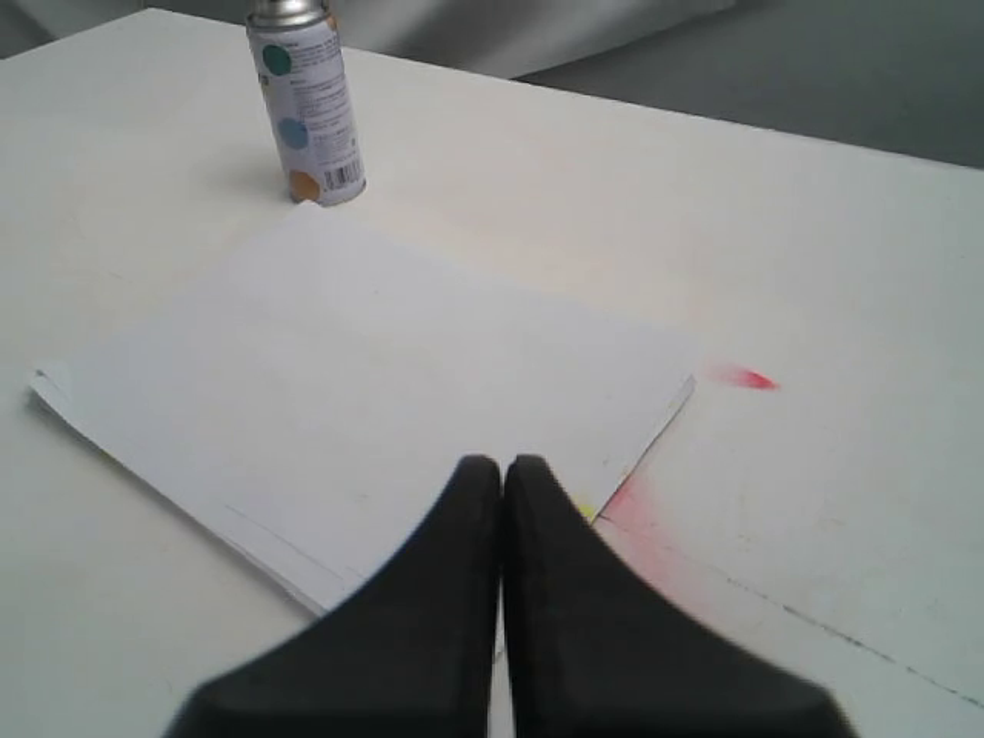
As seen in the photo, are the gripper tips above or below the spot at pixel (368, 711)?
above

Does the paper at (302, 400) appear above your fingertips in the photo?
yes

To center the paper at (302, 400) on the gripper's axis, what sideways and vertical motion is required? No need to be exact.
left 100 mm and down 100 mm

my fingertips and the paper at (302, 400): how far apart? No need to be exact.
about 306 mm

